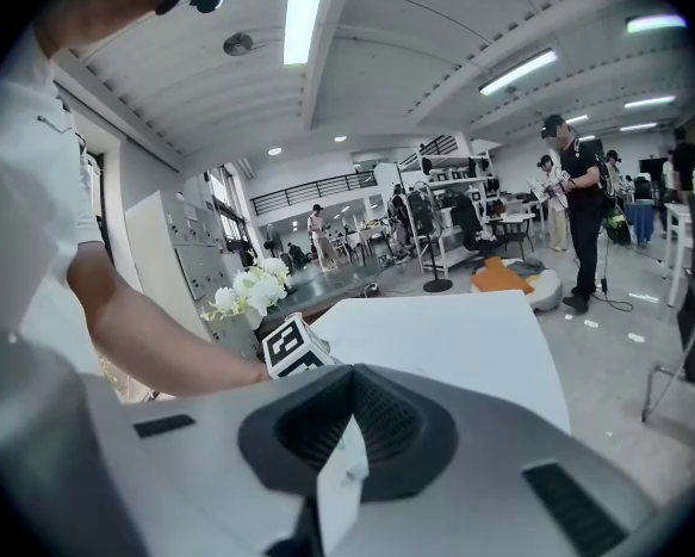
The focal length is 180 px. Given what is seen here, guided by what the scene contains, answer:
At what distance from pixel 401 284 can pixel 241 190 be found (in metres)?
4.357

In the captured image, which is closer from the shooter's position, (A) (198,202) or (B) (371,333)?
(B) (371,333)

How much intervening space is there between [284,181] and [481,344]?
197.58 inches

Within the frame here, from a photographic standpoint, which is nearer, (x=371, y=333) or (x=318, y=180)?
(x=371, y=333)

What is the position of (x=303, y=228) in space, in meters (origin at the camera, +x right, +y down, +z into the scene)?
(-1.172, -1.327, 4.605)

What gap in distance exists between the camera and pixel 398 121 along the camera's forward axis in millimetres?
2548

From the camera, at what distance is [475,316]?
430mm

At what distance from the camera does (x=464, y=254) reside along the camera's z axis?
284.8cm

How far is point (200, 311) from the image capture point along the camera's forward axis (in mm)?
1189

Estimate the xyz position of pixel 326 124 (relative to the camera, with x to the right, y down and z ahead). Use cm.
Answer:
(-33.7, -234.9, 224.1)

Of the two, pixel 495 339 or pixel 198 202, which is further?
pixel 198 202

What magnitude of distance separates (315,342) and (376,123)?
355.3 cm

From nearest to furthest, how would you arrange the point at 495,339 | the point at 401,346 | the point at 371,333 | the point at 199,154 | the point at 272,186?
the point at 495,339
the point at 401,346
the point at 371,333
the point at 199,154
the point at 272,186

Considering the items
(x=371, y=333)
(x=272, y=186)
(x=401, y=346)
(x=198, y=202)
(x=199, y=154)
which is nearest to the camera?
(x=401, y=346)

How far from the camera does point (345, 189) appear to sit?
4.566 metres

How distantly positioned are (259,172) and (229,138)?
87.94 inches

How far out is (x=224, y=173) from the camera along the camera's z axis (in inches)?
153.88

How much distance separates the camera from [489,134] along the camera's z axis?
310.1 cm

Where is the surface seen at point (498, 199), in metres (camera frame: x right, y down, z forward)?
(3.039, -1.578, 2.793)

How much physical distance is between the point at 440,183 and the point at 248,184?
4376 mm

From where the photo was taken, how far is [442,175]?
2.608 meters

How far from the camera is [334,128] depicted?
7.532ft

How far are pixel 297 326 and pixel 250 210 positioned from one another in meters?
4.852
